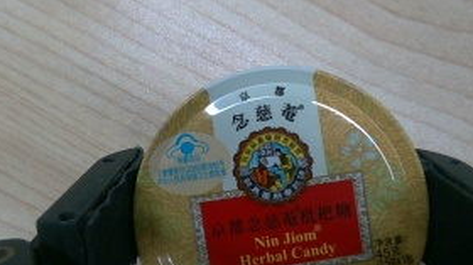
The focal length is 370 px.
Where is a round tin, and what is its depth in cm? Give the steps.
Location: (281, 211)
Edge pixels: (135, 208), (426, 208)
Size in the image = 426 - 135 = 291 px
True size ≈ 6.2 cm
Depth = focal length · true size / size in the image = 370 · 6.2 / 291 = 7.9 cm
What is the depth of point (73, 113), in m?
0.112
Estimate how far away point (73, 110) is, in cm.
11.2
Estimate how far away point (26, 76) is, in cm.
11.2
